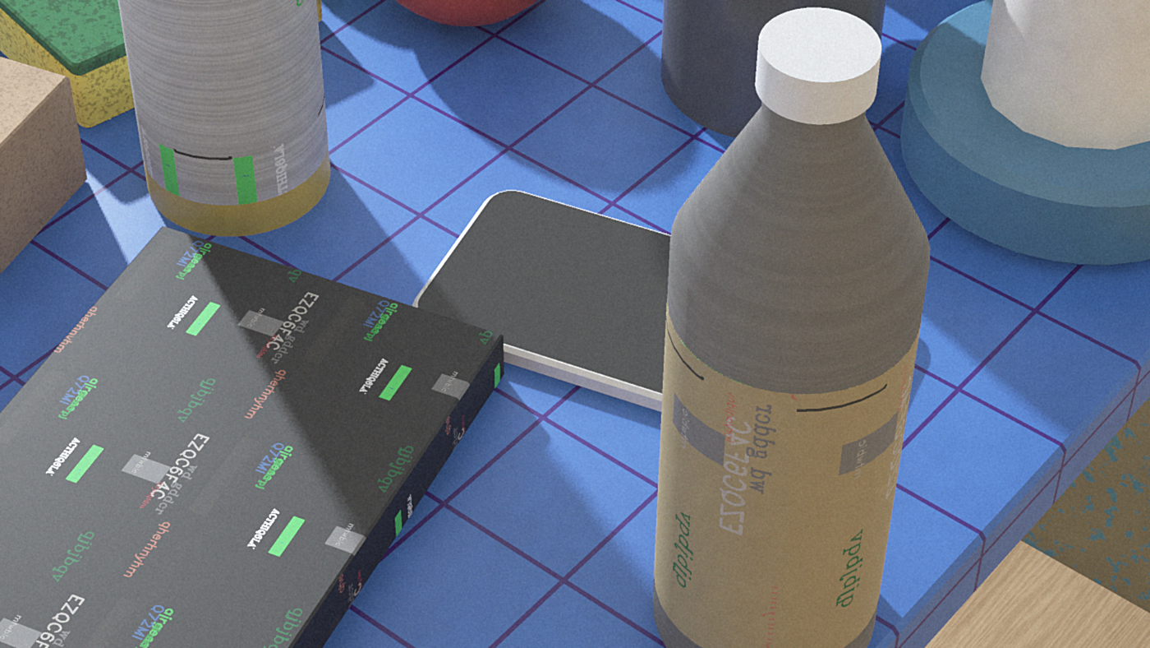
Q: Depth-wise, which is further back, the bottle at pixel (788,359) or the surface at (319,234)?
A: The surface at (319,234).
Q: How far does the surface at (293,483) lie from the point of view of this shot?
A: 72.9 centimetres.
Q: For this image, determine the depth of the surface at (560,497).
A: 75.3 centimetres.
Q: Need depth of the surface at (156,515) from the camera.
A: 71.9 centimetres.
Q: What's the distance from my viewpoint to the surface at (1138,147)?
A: 82.8 centimetres.
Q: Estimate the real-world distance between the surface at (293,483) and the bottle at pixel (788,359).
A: 19.8 centimetres.
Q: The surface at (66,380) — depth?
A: 76.1 centimetres.
